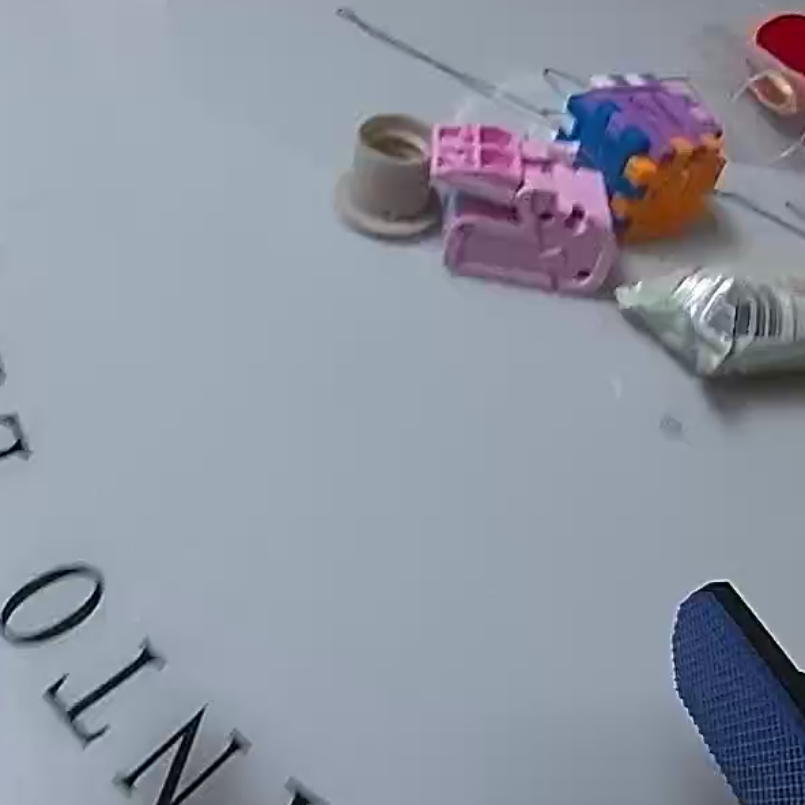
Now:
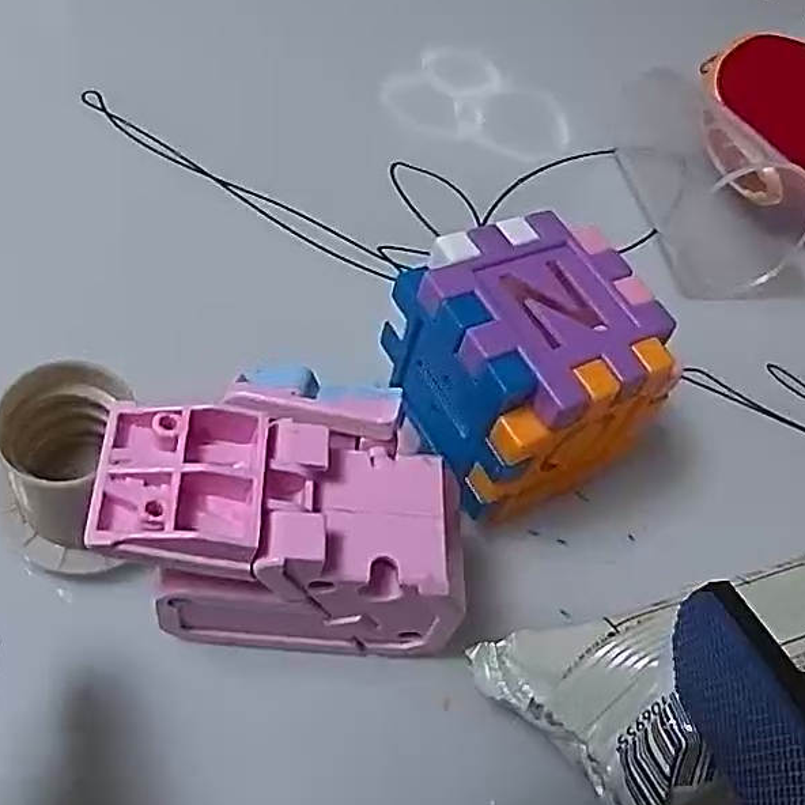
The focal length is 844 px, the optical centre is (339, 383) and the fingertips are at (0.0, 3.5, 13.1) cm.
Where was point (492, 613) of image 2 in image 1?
[626, 277]
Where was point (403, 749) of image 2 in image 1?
[574, 347]
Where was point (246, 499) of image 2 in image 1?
[512, 164]
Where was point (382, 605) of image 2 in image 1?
[575, 239]
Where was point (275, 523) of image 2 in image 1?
[527, 175]
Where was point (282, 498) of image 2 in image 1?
[529, 167]
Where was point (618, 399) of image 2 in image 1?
[694, 158]
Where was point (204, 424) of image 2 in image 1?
[485, 134]
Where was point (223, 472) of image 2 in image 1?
[500, 150]
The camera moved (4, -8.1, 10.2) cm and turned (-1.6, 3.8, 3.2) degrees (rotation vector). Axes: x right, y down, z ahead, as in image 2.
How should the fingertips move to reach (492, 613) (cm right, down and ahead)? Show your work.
Match in image 1: (626, 277)
Lens distortion: small
Without the rotation = (626, 277) rotated by (1.6, -3.8, -3.2) degrees = (559, 241)
Shift in y = 241 − 613 = -372 px
Pixels from centre = 241 − 383 = -142 px
Depth = (focal length × move down − pixels from centre × move ahead) ÷ shift = (844 × (-8.1) − (-142) × 10.2) ÷ (-372) = (-6836.4 − (-1448.4)) ÷ (-372) = -5388 ÷ (-372) = 14.5 cm
Right of the camera ≈ 2.7 cm
Down from the camera ≈ 4.1 cm
From the fingertips = (right, down, depth) − fingertips = (2.7, 4.1, 14.5) − (0.0, 3.5, 13.1) = (2.7, 0.6, 1.4) cm
Between the fingers? maybe
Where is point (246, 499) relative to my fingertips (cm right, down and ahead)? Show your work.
Match in image 1: (512, 164)
Lens distortion: small
Without the rotation = (512, 164) rotated by (1.6, -3.8, -3.2) degrees = (442, 133)
Shift in y = 133 − 499 = -366 px
Pixels from centre = 133 − 383 = -250 px
Depth = (focal length × move down − pixels from centre × move ahead) ÷ shift = (844 × (-8.1) − (-250) × 10.2) ÷ (-366) = (-6836.4 − (-2550)) ÷ (-366) = -4286.4 ÷ (-366) = 11.7 cm
Right of the camera = (x − centre x) × depth ÷ focal length = (246 − 339) × 11.7 ÷ 844 = -1.3 cm
Down from the camera = (y − centre y) × depth ÷ focal length = (499 − 383) × 11.7 ÷ 844 = 1.6 cm
From the fingertips = (right, down, depth) − fingertips = (-1.3, 1.6, 11.7) − (0.0, 3.5, 13.1) = (-1.3, -1.9, -1.4) cm
Between the fingers? no
